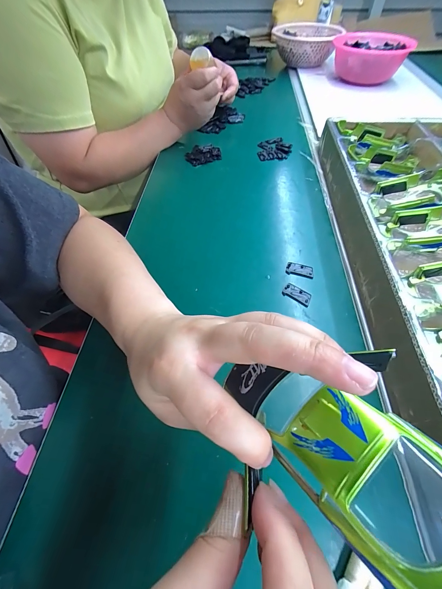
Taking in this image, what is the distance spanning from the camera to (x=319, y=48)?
2.282 ft

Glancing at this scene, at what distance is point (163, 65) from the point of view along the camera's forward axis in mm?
552

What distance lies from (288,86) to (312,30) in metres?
0.224

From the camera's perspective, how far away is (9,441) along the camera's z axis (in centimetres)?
21.1

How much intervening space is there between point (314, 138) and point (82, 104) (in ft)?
1.399

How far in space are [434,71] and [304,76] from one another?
0.396 metres

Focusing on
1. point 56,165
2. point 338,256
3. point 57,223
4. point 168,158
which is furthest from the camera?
point 168,158

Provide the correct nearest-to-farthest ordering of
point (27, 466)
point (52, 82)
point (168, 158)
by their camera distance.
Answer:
point (27, 466) → point (52, 82) → point (168, 158)

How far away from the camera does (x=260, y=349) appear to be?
0.111 m

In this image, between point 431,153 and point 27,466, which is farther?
point 431,153

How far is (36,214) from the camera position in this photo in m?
0.244

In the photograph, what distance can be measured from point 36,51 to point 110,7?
189 millimetres

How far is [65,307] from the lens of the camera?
21.87 inches

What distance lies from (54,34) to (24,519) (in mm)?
576

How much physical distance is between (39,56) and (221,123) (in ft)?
1.101

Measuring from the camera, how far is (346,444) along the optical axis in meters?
0.101

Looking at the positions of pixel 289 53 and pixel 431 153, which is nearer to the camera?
pixel 431 153

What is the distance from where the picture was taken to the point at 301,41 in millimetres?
660

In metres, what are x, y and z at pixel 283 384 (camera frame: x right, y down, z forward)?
(0.034, 0.049, 0.141)

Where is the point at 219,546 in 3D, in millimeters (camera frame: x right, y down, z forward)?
(-1, 103, 107)

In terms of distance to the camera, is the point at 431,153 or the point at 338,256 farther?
the point at 431,153

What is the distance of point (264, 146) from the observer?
51.8 centimetres

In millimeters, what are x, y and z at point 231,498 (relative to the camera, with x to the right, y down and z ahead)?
(5, 93, 119)
